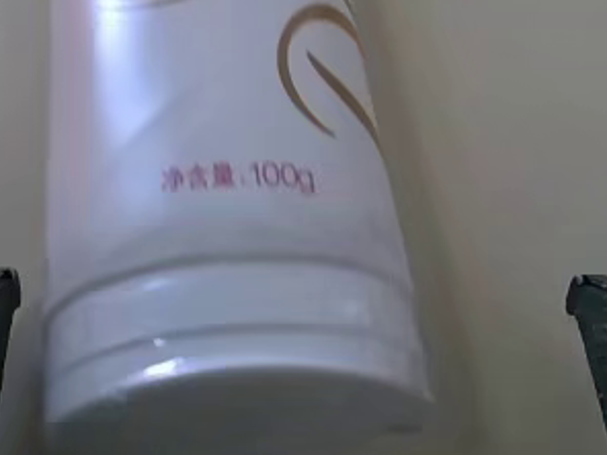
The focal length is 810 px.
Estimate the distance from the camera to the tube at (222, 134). ~9 centimetres
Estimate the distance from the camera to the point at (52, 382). ~8 centimetres
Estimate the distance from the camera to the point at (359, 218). ~9 centimetres
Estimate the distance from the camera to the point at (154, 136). ~9 centimetres
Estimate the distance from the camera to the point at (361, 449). ~10 centimetres
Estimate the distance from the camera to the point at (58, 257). ~9 centimetres
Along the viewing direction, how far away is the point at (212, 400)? ~8 centimetres
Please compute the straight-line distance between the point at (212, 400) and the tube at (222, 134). ~3 centimetres
